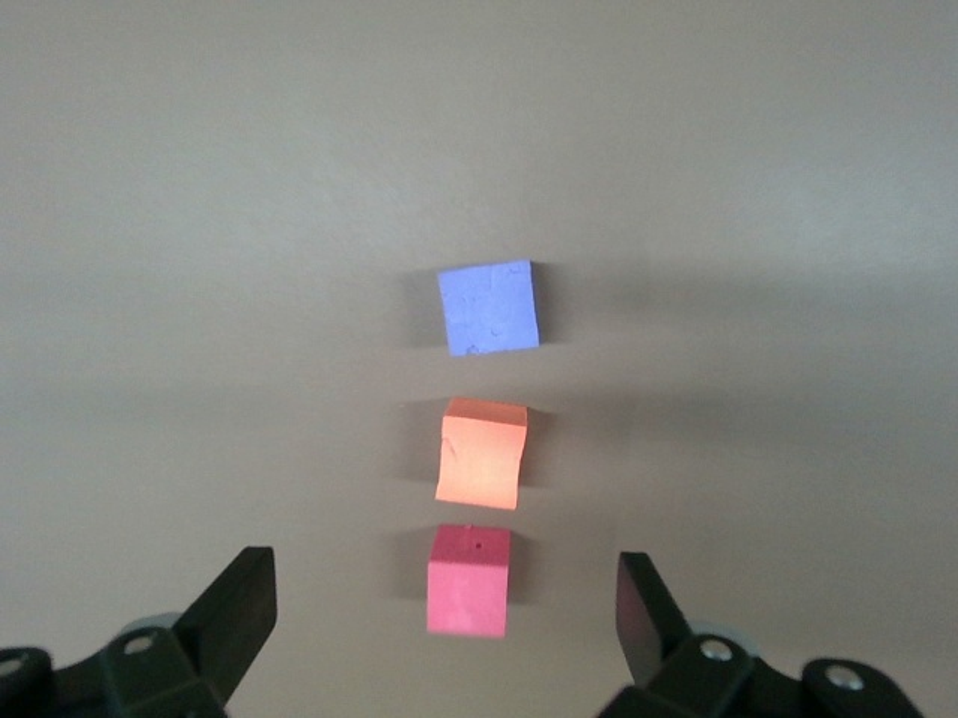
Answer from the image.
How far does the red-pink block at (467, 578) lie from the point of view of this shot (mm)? 431 mm
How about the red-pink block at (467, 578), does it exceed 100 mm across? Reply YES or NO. NO
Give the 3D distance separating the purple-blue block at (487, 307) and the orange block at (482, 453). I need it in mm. 104 mm
